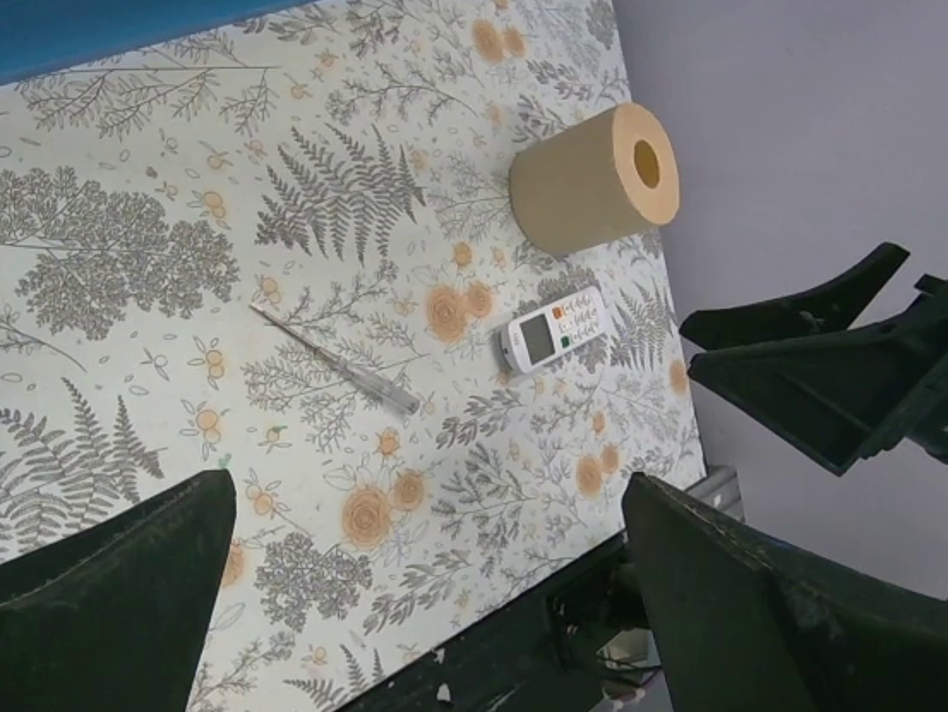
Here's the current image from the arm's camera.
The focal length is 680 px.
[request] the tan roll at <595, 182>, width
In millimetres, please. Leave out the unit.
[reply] 100
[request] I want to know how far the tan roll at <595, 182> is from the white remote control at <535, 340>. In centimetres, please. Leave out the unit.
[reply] 13.4
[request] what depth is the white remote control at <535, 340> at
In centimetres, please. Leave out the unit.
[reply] 56.5
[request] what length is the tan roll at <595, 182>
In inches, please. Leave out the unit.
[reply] 5.6
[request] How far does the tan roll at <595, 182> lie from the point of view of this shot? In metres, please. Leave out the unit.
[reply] 0.533
